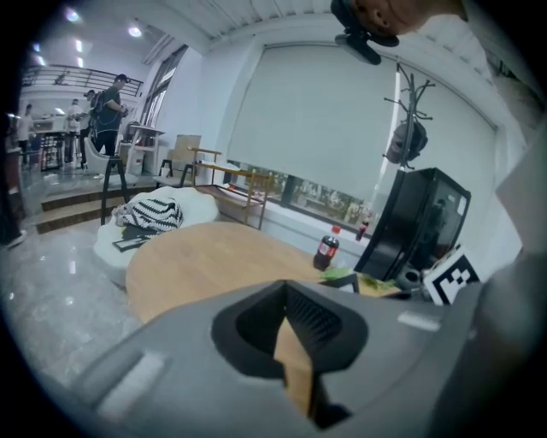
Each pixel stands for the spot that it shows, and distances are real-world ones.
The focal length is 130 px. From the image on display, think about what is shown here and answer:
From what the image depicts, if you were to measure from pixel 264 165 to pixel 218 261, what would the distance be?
1192 millimetres

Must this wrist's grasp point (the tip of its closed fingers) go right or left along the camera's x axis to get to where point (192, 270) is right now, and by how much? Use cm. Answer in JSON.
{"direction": "left", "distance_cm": 20.8}

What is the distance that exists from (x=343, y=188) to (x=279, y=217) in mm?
634

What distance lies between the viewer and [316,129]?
1.058 m

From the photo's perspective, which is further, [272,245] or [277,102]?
[277,102]

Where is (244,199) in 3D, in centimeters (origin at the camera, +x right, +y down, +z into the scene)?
(-28.5, -13.4, 108.8)

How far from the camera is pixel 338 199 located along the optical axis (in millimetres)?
1218

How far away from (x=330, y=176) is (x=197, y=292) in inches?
47.81

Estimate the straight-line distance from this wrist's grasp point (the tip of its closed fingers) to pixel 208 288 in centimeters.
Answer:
22.2

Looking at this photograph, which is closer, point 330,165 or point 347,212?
point 330,165

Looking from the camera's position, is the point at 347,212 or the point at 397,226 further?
the point at 347,212

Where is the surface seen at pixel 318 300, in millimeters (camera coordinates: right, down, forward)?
(25, 51, 67)

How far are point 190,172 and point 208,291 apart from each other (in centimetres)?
143.1

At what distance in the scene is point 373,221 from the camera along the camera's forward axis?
109.3 centimetres

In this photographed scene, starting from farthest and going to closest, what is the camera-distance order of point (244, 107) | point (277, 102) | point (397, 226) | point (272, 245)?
point (244, 107), point (277, 102), point (397, 226), point (272, 245)

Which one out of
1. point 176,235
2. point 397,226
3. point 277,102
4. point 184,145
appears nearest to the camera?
point 176,235

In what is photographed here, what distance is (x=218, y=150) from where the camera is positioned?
1336 millimetres

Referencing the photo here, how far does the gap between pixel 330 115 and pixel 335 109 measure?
0.076 meters

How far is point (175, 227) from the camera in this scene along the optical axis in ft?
2.159

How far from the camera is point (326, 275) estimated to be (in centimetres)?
35.5

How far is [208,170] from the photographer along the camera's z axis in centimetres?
137.1

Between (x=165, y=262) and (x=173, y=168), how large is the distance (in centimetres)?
148.9

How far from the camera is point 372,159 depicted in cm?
93.8

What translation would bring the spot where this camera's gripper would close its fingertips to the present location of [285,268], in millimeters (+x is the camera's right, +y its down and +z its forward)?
(18, 106, 262)

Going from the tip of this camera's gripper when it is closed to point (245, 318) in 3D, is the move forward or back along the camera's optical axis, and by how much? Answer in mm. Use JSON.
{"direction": "back", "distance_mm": 47}

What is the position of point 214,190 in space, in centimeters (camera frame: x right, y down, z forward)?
(-59.4, -23.6, 113.6)

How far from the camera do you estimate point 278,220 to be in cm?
115.3
